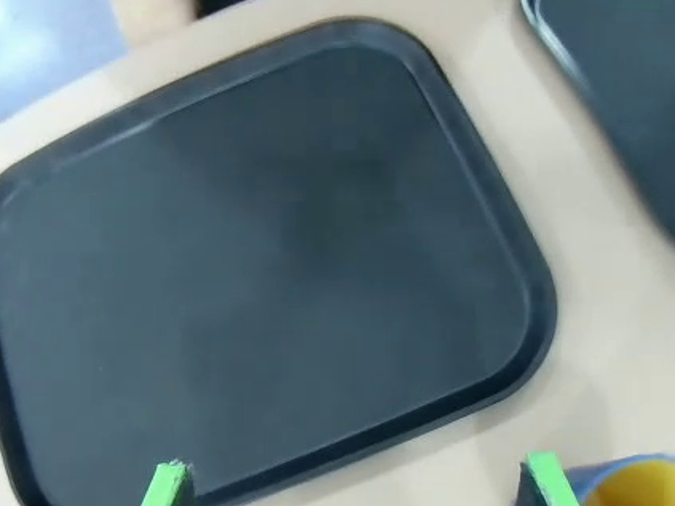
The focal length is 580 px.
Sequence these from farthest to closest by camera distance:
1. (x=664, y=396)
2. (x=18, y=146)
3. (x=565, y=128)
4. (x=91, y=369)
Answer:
(x=18, y=146) → (x=565, y=128) → (x=91, y=369) → (x=664, y=396)

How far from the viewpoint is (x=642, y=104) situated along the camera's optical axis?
1.160 feet

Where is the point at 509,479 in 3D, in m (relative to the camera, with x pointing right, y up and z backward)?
(0.096, -0.125, -0.294)

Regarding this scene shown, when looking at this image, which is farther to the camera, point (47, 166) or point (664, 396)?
point (47, 166)

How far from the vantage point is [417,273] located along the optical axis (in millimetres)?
329

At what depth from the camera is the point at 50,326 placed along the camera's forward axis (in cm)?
33.8

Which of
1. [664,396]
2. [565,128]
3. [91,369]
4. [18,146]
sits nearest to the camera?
[664,396]

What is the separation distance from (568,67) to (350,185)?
0.561ft

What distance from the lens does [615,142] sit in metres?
0.340

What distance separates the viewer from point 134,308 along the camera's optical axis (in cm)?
33.7

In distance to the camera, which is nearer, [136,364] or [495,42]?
[136,364]

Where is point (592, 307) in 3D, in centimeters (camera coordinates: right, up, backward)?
(15.1, -3.0, -31.9)

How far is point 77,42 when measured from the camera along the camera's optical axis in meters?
1.523

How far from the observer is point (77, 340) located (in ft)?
1.095

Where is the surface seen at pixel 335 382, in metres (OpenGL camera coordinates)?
(-0.001, -0.071, -0.314)

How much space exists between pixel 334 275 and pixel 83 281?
161 mm

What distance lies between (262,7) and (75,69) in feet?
4.368

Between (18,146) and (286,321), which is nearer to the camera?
(286,321)

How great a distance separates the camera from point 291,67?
380mm

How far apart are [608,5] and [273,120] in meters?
0.268

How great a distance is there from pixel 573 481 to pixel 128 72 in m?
0.388

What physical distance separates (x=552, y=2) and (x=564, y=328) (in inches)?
9.59

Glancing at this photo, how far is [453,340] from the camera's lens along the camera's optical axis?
1.037 ft
